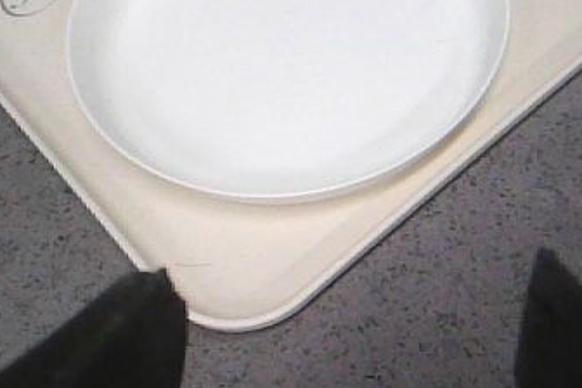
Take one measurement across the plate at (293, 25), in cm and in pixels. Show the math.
Real size: about 18.2 cm
Opposite edges: (68, 31), (506, 31)
Size in pixels = 506 - 68 = 438 px
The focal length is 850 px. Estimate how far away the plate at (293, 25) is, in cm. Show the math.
Depth = focal length * real size / size in pixels = 850 * 18.2 / 438 = 35.3 cm
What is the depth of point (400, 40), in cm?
36.1
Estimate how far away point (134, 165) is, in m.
0.336
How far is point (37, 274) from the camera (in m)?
0.315
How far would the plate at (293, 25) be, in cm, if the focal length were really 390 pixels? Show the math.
Depth = focal length * real size / size in pixels = 390 * 18.2 / 438 = 16.2 cm
